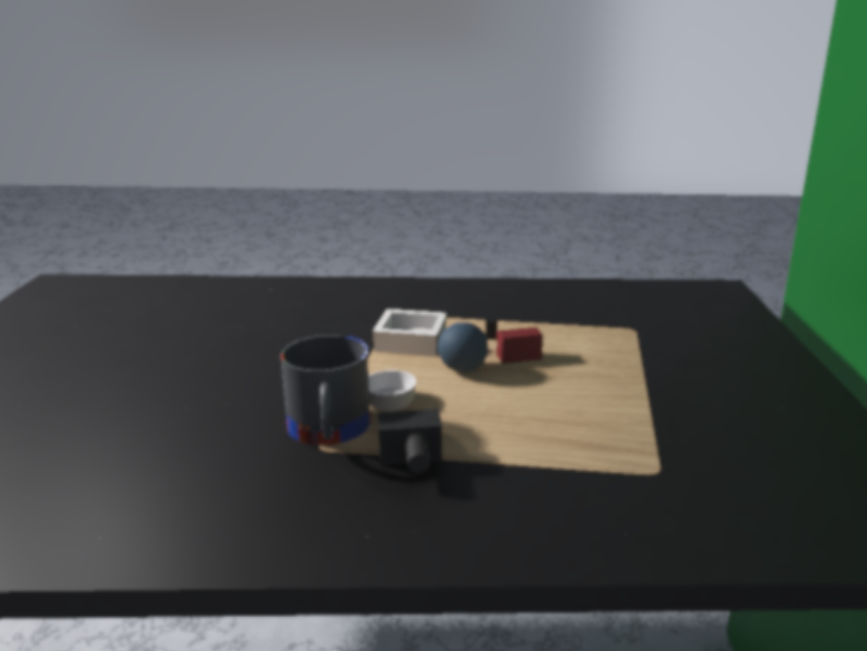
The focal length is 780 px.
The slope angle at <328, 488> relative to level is 0 degrees.
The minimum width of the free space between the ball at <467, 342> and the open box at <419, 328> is 0.023 m.
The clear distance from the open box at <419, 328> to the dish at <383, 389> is 0.101 m.
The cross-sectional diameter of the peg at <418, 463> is 0.022 m.
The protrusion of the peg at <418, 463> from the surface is 0.042 m.
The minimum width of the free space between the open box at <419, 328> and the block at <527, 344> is 0.081 m.
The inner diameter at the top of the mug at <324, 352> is 0.089 m.
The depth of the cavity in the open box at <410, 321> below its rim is 0.024 m.
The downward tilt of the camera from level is 23 degrees.
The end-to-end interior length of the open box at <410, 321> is 0.071 m.
